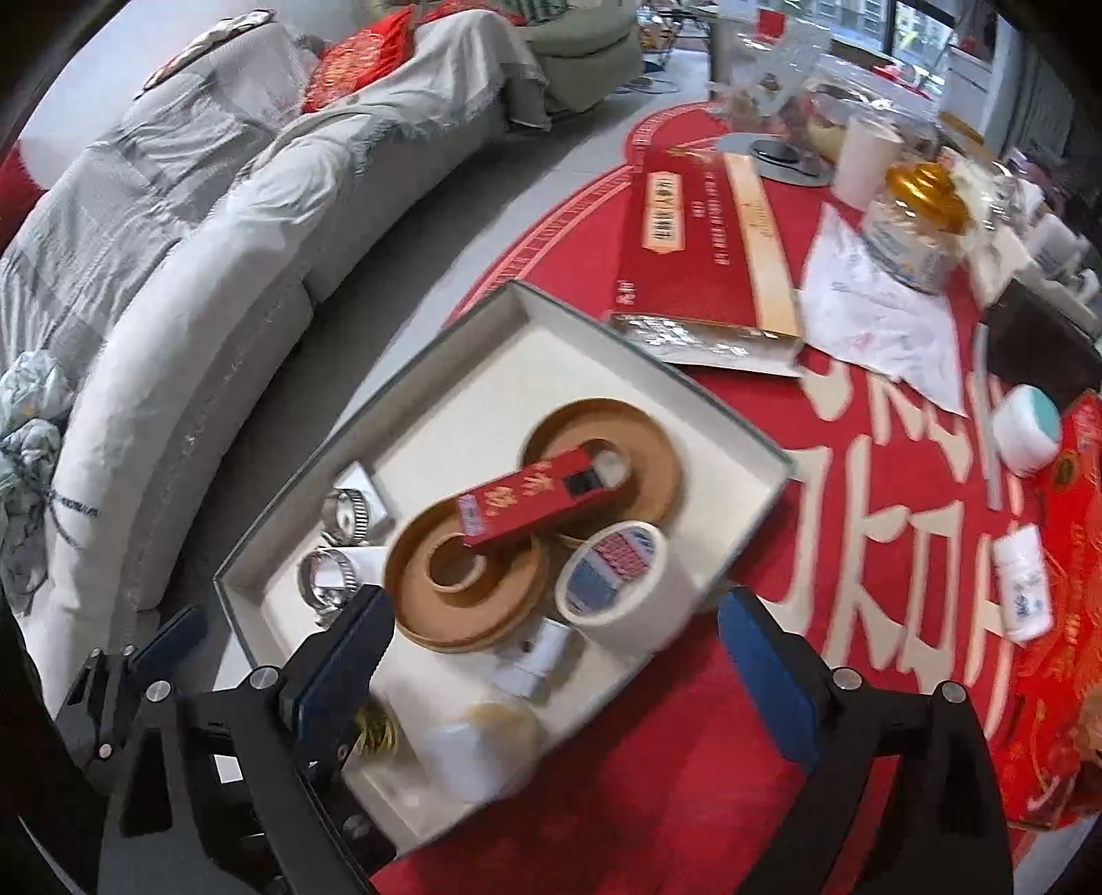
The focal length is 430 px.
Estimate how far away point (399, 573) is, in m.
0.205
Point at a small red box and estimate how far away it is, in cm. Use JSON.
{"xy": [556, 489], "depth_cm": 19.2}
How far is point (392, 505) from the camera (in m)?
0.240
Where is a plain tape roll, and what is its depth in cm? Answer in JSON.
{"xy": [629, 617], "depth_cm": 14.8}
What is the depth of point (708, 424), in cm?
21.6
